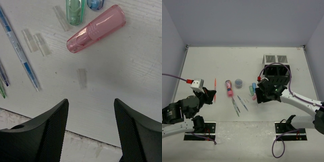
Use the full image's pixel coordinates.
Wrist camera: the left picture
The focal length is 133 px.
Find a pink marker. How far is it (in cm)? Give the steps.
Position in the image: (96, 28)
Edge pixels: (69, 50), (123, 12)
Apparent size = sqrt((123 - 69)**2 + (50 - 12)**2) = 66 px
True size ~ 8.5 cm
Distance from the camera = focal length * true size / apparent size = 133 * 8.5 / 66 = 17.1 cm
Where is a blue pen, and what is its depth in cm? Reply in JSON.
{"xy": [15, 44], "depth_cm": 20.4}
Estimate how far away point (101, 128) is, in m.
0.249
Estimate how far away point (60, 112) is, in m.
0.116
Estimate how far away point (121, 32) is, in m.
0.176
